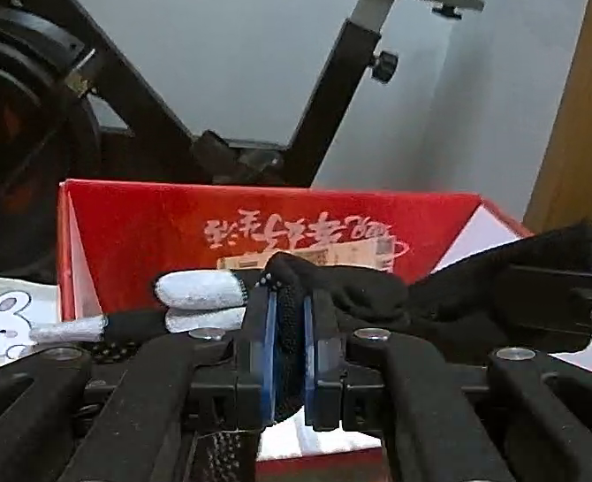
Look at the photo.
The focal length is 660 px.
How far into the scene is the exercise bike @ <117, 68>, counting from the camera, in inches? 40.7 in
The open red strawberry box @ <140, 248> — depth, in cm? 41.6 cm
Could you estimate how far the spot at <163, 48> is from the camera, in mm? 1281 mm
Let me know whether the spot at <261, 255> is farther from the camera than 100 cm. nope
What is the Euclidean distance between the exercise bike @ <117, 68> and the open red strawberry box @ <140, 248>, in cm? 70.7 cm
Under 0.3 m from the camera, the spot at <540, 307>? yep
